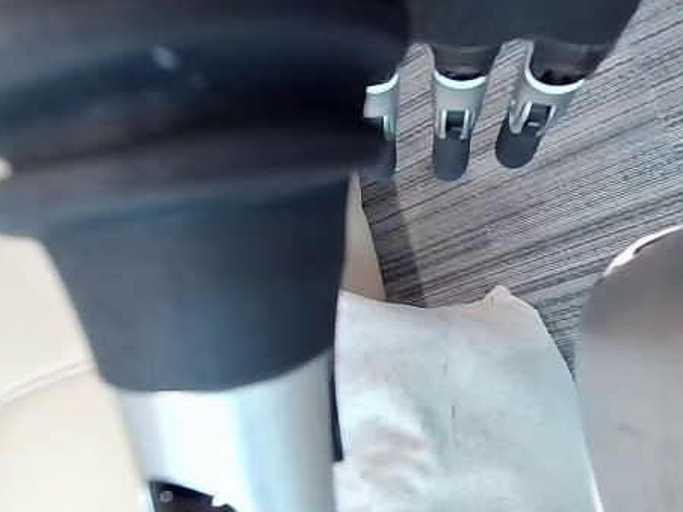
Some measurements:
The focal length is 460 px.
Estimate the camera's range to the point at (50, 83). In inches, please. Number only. 2.0
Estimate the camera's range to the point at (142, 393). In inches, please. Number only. 2.8
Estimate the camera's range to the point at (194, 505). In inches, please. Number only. 2.8
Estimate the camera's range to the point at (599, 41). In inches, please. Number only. 3.2
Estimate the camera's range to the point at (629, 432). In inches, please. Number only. 5.3
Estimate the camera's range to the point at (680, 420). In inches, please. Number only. 4.5
